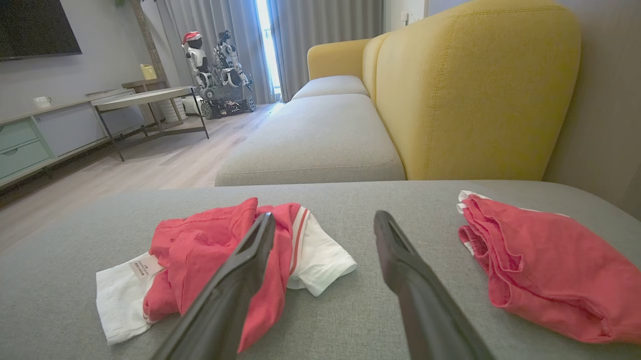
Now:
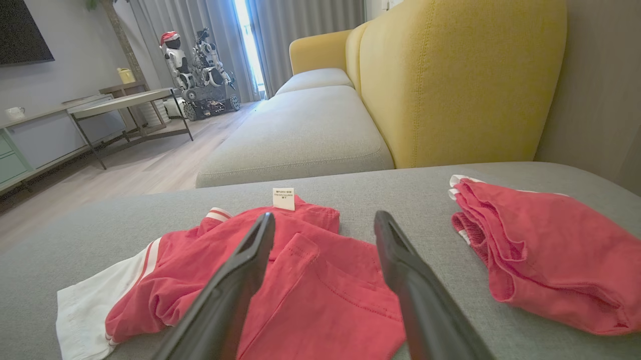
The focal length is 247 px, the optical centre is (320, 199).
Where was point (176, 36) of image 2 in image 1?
[198, 36]
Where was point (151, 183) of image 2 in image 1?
[168, 177]
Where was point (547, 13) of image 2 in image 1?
[561, 41]
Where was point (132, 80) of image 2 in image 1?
[154, 76]
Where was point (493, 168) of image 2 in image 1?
[501, 186]
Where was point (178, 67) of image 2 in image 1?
[198, 66]
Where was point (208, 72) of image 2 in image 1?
[227, 72]
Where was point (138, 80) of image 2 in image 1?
[159, 77]
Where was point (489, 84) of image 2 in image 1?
[502, 105]
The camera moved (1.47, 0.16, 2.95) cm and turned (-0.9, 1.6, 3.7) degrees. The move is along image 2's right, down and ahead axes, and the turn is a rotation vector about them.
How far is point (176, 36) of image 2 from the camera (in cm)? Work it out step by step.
In image 1: (198, 36)
Lens distortion: small
Corrected for the turn = (198, 36) rotated by (0.9, -1.6, -3.7) degrees = (177, 37)
Parallax in x = 177 - 176 = 1 px, too small to triangulate
Estimated depth: about 304.6 cm
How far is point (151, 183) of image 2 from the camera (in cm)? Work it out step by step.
In image 1: (168, 177)
Lens distortion: small
Corrected for the turn = (168, 177) rotated by (0.9, -1.6, -3.7) degrees = (157, 183)
Parallax in x = 157 - 151 = 6 px, too small to triangulate
Estimated depth: about 156.0 cm
